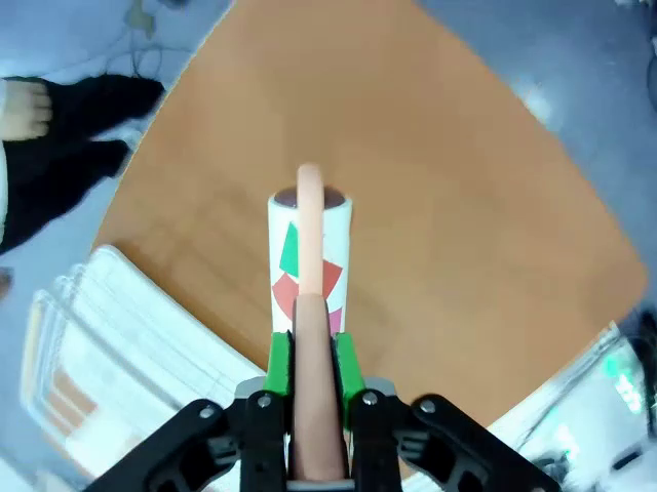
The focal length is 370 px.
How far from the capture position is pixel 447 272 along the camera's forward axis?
398 mm

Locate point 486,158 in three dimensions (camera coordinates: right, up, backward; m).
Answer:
(0.161, 0.098, -0.349)

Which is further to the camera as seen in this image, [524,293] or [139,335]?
[139,335]

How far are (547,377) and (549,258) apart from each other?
6.86 inches

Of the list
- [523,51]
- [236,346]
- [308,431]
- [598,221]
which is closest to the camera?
[308,431]

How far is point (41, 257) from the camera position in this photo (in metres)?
1.523

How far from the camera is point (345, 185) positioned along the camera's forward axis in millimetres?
381

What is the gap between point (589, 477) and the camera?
19.07 inches

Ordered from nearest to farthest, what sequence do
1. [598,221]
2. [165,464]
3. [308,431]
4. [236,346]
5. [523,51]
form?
[165,464] < [308,431] < [598,221] < [236,346] < [523,51]

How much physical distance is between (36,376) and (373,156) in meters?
0.855

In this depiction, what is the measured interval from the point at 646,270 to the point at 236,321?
0.541 meters

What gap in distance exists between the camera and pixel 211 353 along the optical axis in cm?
47.0

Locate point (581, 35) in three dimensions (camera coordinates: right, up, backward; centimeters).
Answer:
(72.1, 62.4, -74.8)

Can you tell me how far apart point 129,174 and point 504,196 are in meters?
0.440

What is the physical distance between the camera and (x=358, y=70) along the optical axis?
1.107 feet

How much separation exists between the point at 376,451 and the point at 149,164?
1.388 ft

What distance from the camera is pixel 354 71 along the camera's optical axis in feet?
1.110

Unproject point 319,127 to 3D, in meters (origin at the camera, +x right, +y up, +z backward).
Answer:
(-0.009, 0.129, -0.364)

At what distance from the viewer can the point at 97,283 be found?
1.529ft

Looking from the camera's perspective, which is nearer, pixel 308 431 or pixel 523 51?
pixel 308 431

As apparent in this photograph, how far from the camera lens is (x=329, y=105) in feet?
1.163

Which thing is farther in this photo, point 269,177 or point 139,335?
point 139,335

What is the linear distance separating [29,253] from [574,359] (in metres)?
2.250
